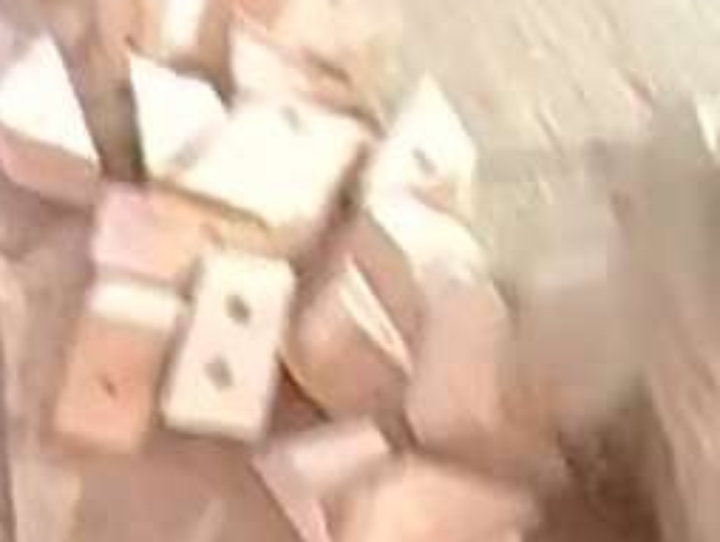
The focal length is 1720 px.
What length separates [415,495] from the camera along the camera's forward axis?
1.996 ft

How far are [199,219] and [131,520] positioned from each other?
13.1 cm

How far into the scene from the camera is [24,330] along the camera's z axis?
706 mm

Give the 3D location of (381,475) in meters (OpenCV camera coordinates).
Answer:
(0.008, 0.074, 0.619)

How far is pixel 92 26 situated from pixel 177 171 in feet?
0.610

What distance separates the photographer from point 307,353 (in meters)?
0.669

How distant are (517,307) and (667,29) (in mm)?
270

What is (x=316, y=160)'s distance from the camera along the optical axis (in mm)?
754

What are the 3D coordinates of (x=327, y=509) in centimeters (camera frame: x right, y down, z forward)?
(-1.2, 8.7, 62.5)

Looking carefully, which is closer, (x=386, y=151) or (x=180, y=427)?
(x=180, y=427)

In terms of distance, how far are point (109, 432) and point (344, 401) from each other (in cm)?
9.1

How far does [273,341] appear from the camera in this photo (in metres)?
0.665

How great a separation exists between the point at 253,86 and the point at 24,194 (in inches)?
4.55

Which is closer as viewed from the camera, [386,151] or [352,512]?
[352,512]

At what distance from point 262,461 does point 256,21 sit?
0.269 metres

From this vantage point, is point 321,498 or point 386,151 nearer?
point 321,498

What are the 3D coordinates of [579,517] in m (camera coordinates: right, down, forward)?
(0.085, 0.095, 0.664)

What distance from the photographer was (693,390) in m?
0.518

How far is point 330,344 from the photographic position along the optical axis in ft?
2.197

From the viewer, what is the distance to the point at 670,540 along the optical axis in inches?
24.96

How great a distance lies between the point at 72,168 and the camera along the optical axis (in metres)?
0.750
